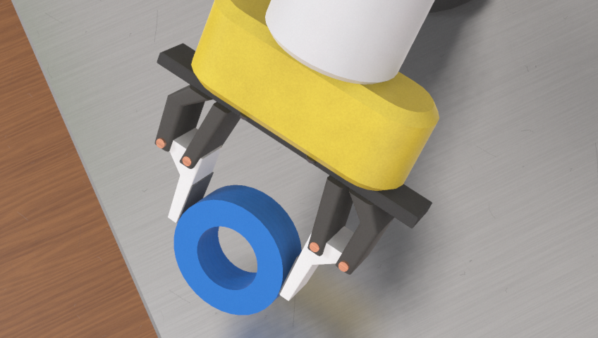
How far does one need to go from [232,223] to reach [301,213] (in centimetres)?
18.0

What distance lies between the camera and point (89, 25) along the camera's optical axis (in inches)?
25.74

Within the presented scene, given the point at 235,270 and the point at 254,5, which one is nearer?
the point at 254,5

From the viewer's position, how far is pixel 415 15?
0.356 meters

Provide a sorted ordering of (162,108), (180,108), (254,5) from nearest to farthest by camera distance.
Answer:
(254,5), (180,108), (162,108)

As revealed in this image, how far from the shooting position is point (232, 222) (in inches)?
16.84

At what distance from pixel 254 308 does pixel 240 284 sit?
0.57 inches

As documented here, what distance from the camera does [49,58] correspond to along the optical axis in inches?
25.41

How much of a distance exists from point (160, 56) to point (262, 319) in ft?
0.727

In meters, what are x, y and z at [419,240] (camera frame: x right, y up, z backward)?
(0.076, -0.045, -0.598)

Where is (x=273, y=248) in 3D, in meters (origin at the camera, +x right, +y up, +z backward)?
(-0.011, -0.035, -0.422)

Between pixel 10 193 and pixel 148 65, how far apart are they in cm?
88.4

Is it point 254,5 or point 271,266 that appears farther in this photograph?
point 271,266

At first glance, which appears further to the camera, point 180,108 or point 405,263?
point 405,263

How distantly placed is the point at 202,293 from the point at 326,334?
14.8 cm

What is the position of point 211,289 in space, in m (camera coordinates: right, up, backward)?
(-0.041, -0.057, -0.447)

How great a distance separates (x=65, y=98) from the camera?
25.00 inches

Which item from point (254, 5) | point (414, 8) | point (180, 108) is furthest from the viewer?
point (180, 108)

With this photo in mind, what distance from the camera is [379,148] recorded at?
0.371 m

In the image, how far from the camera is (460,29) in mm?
649

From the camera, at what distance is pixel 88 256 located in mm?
1416

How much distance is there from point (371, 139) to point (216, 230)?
0.116 metres

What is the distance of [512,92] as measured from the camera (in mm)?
632
